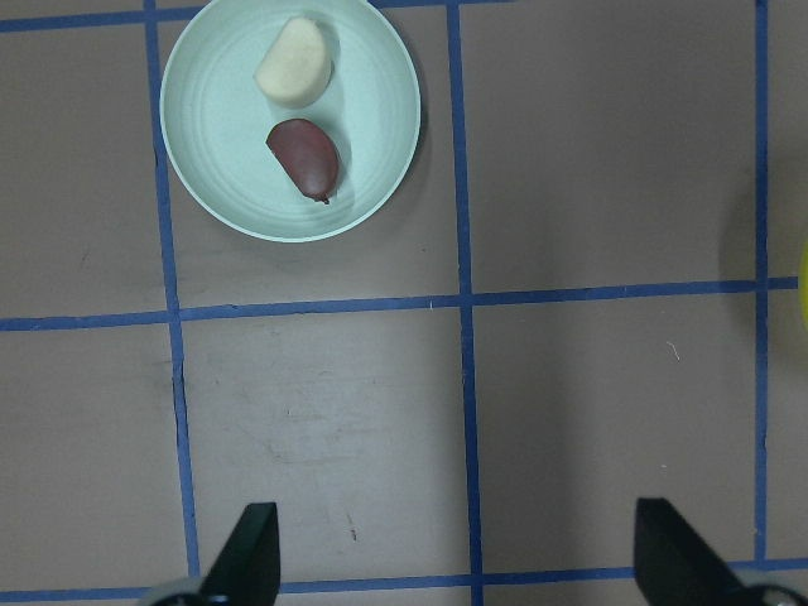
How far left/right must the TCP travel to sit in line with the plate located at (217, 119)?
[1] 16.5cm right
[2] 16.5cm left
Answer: 2
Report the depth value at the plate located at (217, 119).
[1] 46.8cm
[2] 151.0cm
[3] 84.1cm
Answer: 1
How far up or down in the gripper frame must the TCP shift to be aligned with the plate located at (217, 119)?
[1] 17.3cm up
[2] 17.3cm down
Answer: 1
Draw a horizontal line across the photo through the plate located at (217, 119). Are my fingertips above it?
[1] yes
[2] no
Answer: 2
